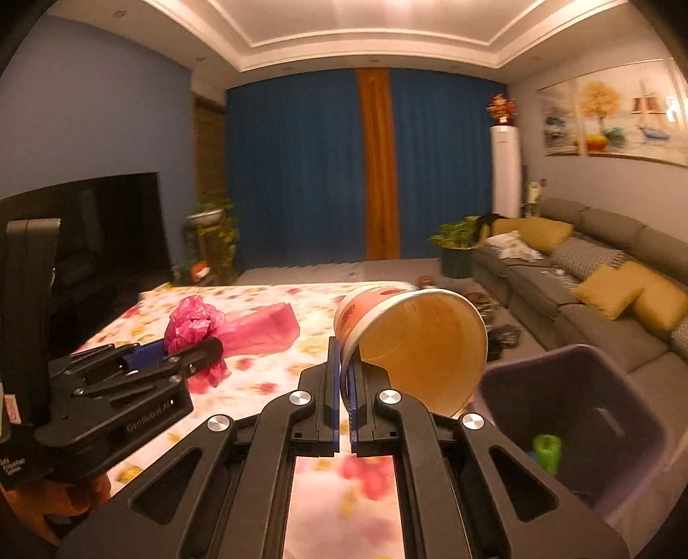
Estimate the camera's range to the point at (456,451). Reply in plain English.
Answer: The range from the camera to the point at (456,451) is 6 cm.
Estimate the camera's range to the point at (389,241). Reply in plain English.
Answer: The range from the camera to the point at (389,241) is 309 cm.
Estimate the camera's range to the point at (195,94). Reply in plain English.
Answer: The range from the camera to the point at (195,94) is 188 cm.
Estimate the camera's range to the point at (231,352). Reply in plain English.
Answer: The range from the camera to the point at (231,352) is 17 cm.
Estimate the camera's range to the point at (302,461). Reply in plain English.
Answer: The range from the camera to the point at (302,461) is 22 cm.
